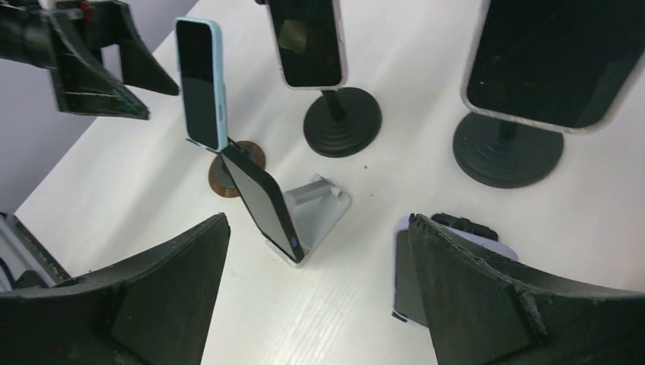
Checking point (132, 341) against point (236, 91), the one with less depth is point (132, 341).
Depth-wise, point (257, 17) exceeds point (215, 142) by 24.7 cm.
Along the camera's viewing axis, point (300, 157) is 46.5 cm out.
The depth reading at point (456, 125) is 41.1 cm.
